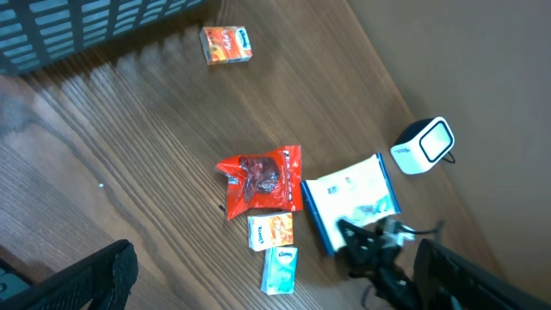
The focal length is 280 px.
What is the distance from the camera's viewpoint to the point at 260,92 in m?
0.491

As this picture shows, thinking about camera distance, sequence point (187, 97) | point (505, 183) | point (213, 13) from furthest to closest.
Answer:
point (505, 183) → point (213, 13) → point (187, 97)

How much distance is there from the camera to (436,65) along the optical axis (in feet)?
2.044

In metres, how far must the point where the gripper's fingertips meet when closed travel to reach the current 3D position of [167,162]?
0.343

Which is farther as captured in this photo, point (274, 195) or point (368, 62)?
point (368, 62)

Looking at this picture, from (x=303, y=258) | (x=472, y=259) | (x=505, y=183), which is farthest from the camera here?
(x=472, y=259)

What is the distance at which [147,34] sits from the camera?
1.321 ft

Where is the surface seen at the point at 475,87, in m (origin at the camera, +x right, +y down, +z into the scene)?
(0.433, -0.148, 0.599)

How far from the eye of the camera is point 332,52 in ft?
1.947

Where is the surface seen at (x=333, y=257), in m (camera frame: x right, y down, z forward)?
(0.112, 0.198, 0.540)

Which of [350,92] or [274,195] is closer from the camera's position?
[274,195]

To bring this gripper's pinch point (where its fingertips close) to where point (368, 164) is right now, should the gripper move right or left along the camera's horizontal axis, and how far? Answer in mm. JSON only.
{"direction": "right", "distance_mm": 187}

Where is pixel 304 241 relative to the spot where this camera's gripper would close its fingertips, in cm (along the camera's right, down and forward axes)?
(5.3, 12.2, 41.3)

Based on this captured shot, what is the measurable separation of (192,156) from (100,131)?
0.404 ft

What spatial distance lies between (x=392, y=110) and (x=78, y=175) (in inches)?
25.16

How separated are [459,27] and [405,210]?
1.334 ft

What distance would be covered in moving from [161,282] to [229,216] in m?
0.127

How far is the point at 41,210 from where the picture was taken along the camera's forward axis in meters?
0.324

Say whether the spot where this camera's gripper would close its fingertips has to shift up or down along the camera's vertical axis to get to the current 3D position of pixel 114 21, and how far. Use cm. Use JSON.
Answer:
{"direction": "up", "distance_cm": 17.9}

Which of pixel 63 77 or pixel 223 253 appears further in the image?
pixel 223 253

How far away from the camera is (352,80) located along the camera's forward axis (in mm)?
616

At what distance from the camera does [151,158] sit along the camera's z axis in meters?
0.391

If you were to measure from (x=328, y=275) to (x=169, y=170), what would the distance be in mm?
350

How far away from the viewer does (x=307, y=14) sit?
56.7cm

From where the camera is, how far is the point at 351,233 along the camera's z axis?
502 millimetres

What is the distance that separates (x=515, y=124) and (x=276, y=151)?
534 mm

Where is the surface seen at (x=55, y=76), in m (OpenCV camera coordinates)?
(-0.273, -0.099, 0.342)
